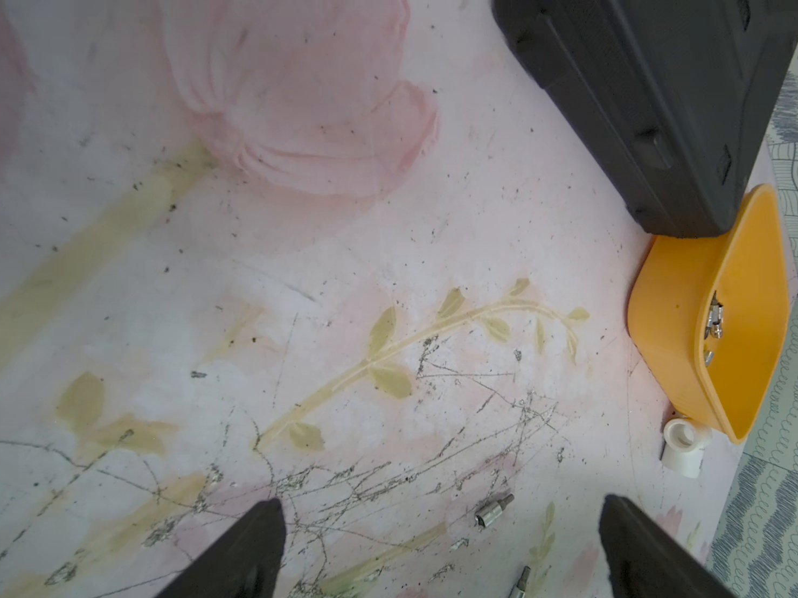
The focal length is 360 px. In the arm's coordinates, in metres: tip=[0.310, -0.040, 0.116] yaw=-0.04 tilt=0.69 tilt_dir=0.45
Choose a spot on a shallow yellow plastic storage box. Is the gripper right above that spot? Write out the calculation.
Shallow yellow plastic storage box: pixel (677, 281)
Going straight down, the gripper lands at: (321, 399)
Error right in the image ≈ 0.269 m
Error up in the image ≈ 0.043 m
Image right, in the arm's axes = (cos(yaw), sin(yaw)) = (cos(-0.04), sin(-0.04)) = (0.999, -0.040)
Image up, in the arm's axes = (-sin(yaw), cos(yaw)) = (0.040, 0.999)
Move = error right × image right + error up × image up = 0.269 × (0.999, -0.040) + 0.043 × (0.040, 0.999) = (0.270, 0.032) m
Target = tip + move = (0.310, -0.040) + (0.270, 0.032) = (0.580, -0.008) m
Distance to move = √(0.270² + 0.032²) = 0.272 m
Lined up (within 0.02 m)? 0.272 ≥ 0.02, so no
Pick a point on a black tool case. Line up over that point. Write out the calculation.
Black tool case: pixel (659, 75)
Going straight down, the gripper lands at: (321, 399)
Error right in the image ≈ 0.154 m
Error up in the image ≈ 0.146 m
Image right, in the arm's axes = (cos(yaw), sin(yaw)) = (cos(-0.04), sin(-0.04)) = (0.999, -0.040)
Image up, in the arm's axes = (-sin(yaw), cos(yaw)) = (0.040, 0.999)
Move = error right × image right + error up × image up = 0.154 × (0.999, -0.040) + 0.146 × (0.040, 0.999) = (0.160, 0.140) m
Target = tip + move = (0.310, -0.040) + (0.160, 0.140) = (0.470, 0.100) m
Distance to move = √(0.160² + 0.140²) = 0.213 m
Lined up already (within 0.02 m)? 0.213 ≥ 0.02, so no
